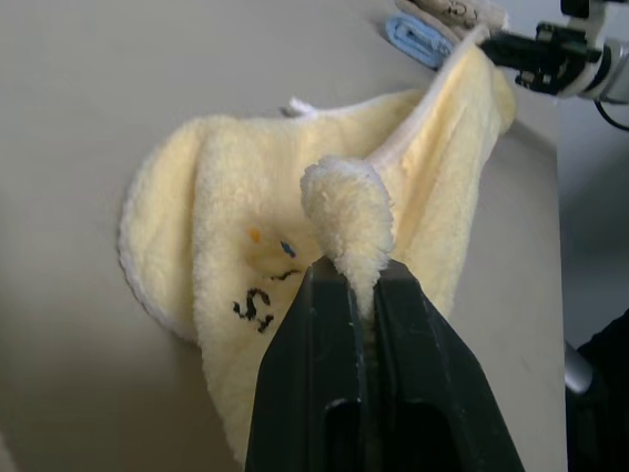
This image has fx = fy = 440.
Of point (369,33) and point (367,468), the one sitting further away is point (369,33).
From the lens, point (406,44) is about five hundred eighty-six millimetres away.
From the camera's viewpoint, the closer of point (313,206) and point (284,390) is point (284,390).
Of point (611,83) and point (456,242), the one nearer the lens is point (456,242).
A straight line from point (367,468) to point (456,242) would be one hundred one millimetres long.
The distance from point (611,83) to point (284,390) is five hundred millimetres.
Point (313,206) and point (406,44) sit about five hundred sixty-seven millimetres from each other.
